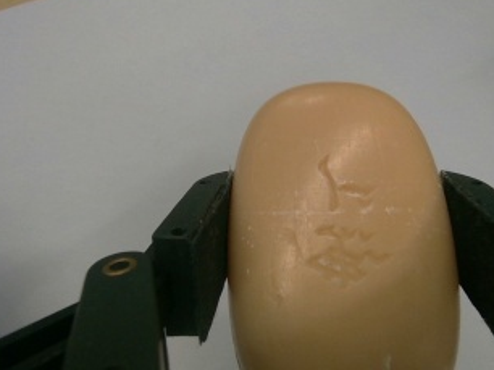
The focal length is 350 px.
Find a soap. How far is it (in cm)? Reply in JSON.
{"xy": [343, 275], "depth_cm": 7.2}
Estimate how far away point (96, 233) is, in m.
0.189
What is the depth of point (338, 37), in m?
0.280
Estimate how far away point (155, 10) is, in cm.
29.0
